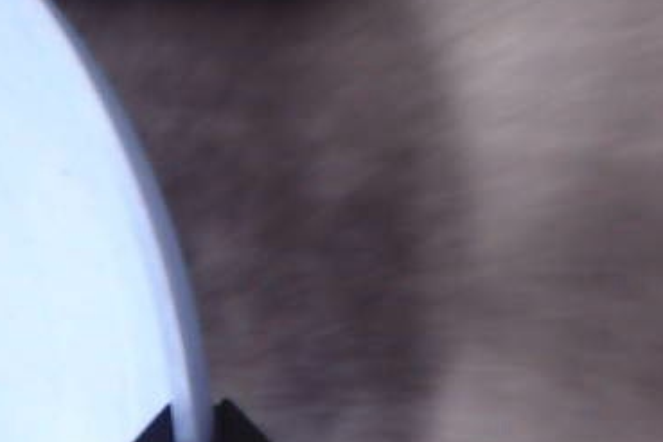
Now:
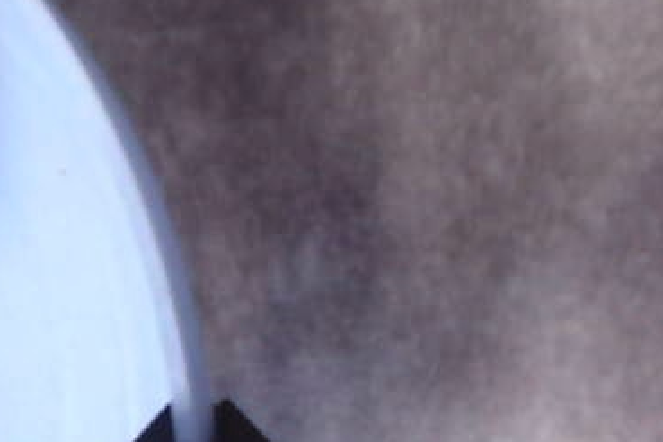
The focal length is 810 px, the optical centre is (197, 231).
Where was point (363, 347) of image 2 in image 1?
out of view
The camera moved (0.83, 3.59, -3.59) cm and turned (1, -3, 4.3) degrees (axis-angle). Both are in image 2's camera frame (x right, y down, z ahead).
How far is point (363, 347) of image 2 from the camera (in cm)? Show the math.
Same point in image 1: out of view, so can't triangulate
Estimated depth ≈ 18.4 cm
